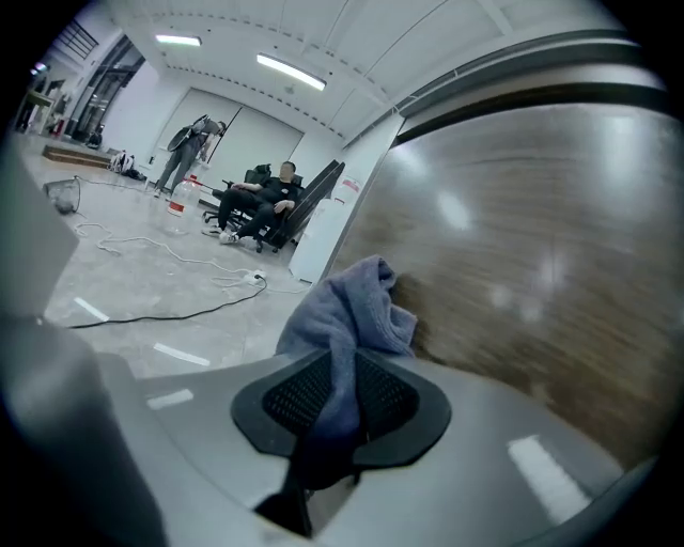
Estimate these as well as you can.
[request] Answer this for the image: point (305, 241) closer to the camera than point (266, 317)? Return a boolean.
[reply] False
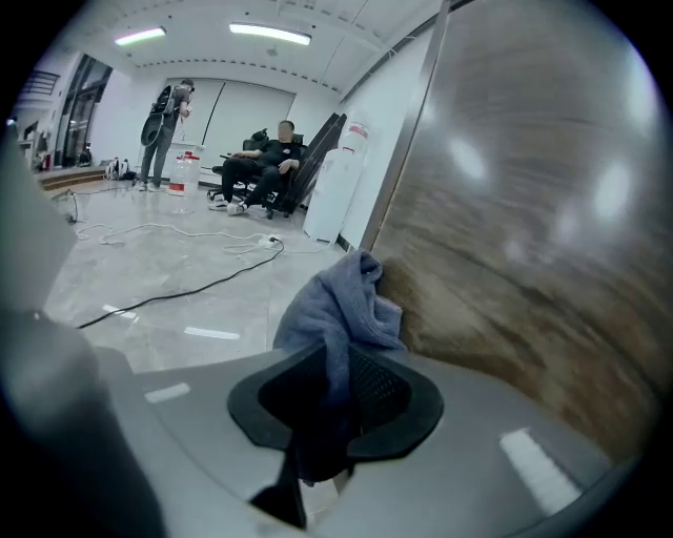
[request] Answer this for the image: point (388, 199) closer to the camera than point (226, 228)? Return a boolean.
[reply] True
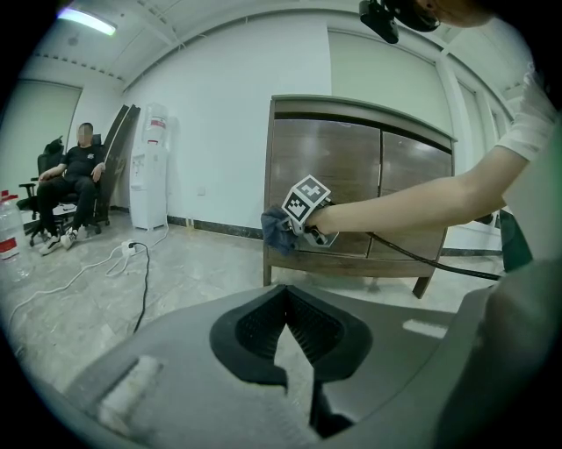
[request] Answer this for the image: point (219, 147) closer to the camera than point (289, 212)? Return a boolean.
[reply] False
